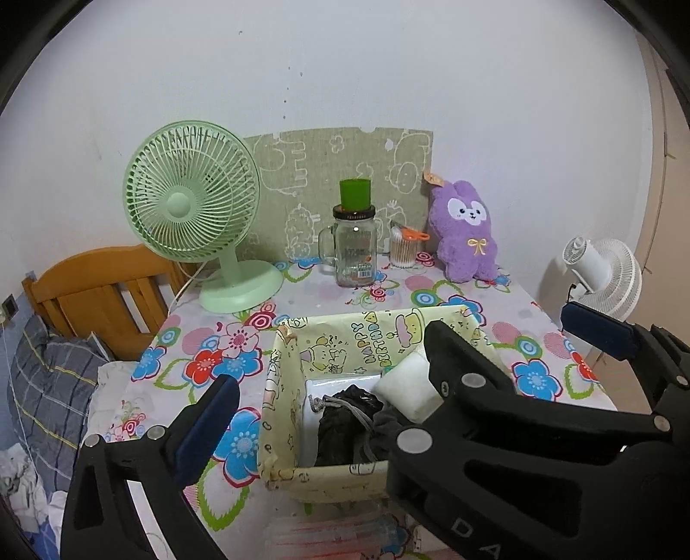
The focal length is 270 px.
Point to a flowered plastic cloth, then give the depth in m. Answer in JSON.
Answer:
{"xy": [345, 302], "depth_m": 0.452}

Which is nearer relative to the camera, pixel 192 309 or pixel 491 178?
pixel 192 309

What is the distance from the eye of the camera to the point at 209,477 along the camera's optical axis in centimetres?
20.1

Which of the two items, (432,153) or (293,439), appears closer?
(293,439)

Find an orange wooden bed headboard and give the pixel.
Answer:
[99,284]

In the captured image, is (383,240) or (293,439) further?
(383,240)

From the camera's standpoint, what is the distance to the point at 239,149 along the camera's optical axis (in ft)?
0.92

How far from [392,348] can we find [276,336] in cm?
12.2

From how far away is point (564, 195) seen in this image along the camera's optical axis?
54.4 cm

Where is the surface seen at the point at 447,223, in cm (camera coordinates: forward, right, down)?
(47.9, 19.6, -15.2)

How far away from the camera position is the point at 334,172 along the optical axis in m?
0.50

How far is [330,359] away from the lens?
10.96 inches

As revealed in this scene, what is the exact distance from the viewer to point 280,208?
0.53 metres

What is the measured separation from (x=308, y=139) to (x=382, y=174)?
170 mm

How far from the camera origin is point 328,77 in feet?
1.24

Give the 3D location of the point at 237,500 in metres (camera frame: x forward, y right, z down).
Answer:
(0.186, -0.107, 0.193)

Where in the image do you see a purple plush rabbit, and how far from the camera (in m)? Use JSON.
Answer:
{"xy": [467, 233], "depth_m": 0.463}

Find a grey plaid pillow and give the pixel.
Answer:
(51,378)

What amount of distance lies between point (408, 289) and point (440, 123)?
1.208ft

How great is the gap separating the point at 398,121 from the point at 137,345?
94.6cm

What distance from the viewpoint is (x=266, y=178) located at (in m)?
0.49
